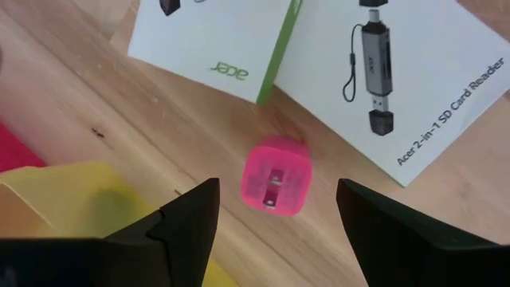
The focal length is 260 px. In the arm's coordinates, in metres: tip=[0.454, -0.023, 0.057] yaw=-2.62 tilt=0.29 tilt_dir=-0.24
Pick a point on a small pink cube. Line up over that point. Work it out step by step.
Small pink cube: at (275, 177)
Spot straight below the gripper: (285, 178)
Offset right in the image ≈ -0.005 m
Offset up in the image ≈ -0.001 m
Image right, in the arm's axes = (cos(yaw), sin(yaw)) = (cos(-2.62), sin(-2.62)) = (-0.867, -0.498)
Image up, in the arm's axes = (-sin(yaw), cos(yaw)) = (0.498, -0.867)
Move = offset right · image right + offset up · image up = -0.005 · (-0.867, -0.498) + (-0.001) · (0.498, -0.867) = (0.004, 0.003) m
Target = tip + move = (0.454, -0.023) + (0.004, 0.003) = (0.458, -0.020) m
Length of the move = √(0.004² + 0.003²) = 0.005 m
Lined up already (within 0.02 m)? 0.005 < 0.02, so yes
